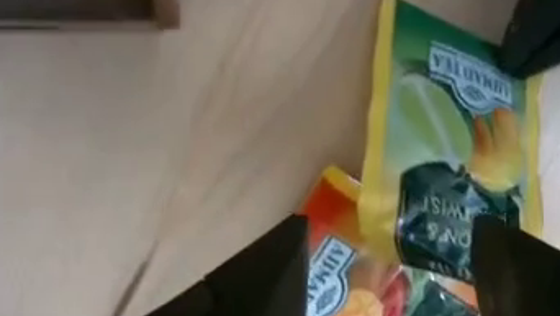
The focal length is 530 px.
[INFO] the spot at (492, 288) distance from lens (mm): 86
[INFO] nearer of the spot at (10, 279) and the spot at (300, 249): spot at (300, 249)
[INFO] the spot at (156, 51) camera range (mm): 130
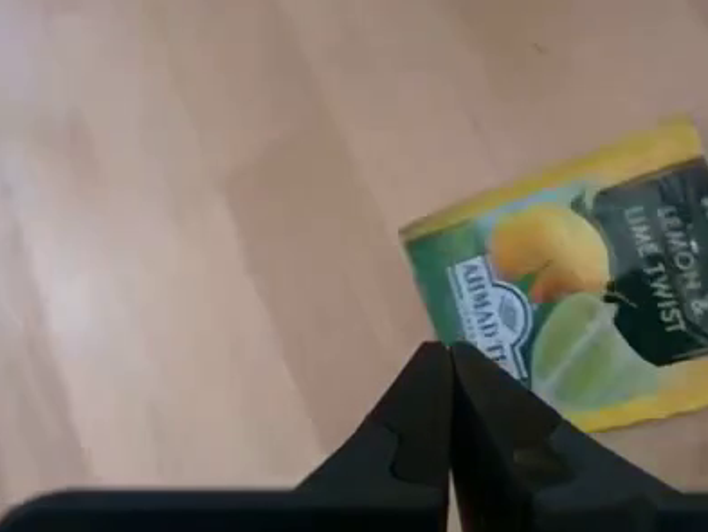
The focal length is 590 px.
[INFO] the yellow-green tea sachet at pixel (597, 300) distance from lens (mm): 134
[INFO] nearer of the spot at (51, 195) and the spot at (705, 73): spot at (705, 73)
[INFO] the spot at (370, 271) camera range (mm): 170
